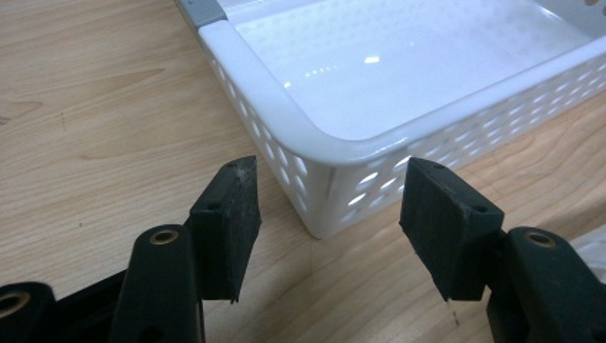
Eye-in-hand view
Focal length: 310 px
Prompt: Guess how far point <253, 272> is from the lens. Use mm.
Response: 140 mm

Prompt: Guess how far point <276, 330> is from the lens. Use mm.
Response: 128 mm

Prompt: Guess how far point <549, 210> is from the lens. Use mm.
Response: 160 mm

Prompt: Guess how far point <586, 100> is from the lens. Use mm.
Response: 202 mm

Prompt: Guess how far point <423, 327> is from the lens. Use mm.
Response: 130 mm

Prompt: Guess how far point <125, 40> is from the lens. Use mm.
Response: 221 mm

Prompt: How far is point <125, 40> to point <586, 100>? Use mm.
Response: 318 mm

Prompt: What depth would a depth sensor at the camera report for point <19, 209>? Use mm.
Response: 157 mm

